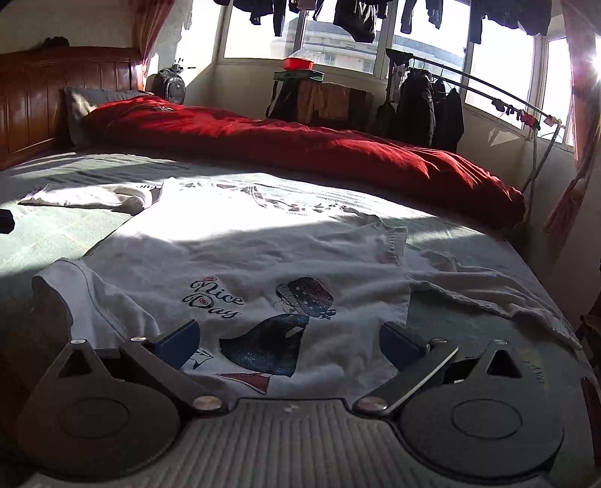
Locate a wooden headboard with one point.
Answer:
(56,98)

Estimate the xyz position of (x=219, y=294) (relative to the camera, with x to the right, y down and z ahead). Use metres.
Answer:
(-0.076, 0.039, 0.293)

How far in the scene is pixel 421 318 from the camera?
0.307 m

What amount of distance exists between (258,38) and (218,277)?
2776mm

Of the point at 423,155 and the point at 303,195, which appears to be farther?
the point at 423,155

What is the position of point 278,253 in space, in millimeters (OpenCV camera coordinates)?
(-16, -6, 374)

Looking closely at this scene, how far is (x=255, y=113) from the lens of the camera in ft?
7.727

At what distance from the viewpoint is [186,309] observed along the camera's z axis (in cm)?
26.5

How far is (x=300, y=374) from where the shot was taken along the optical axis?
218 mm

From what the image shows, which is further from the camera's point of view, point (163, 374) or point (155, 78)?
point (155, 78)

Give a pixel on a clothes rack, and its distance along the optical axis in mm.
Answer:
(464, 74), 1345 mm

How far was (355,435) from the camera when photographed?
0.046 m

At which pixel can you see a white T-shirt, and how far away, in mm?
[263, 255], 367 mm

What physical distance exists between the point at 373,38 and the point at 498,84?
51.49 inches

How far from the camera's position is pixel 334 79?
2097mm

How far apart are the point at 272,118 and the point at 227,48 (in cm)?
124.9

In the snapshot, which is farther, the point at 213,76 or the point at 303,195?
the point at 213,76

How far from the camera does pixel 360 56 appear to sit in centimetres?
199.4

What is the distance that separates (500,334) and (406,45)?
2644 millimetres

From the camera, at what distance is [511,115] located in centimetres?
170.7

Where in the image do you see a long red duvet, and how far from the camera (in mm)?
(301, 143), 787 mm
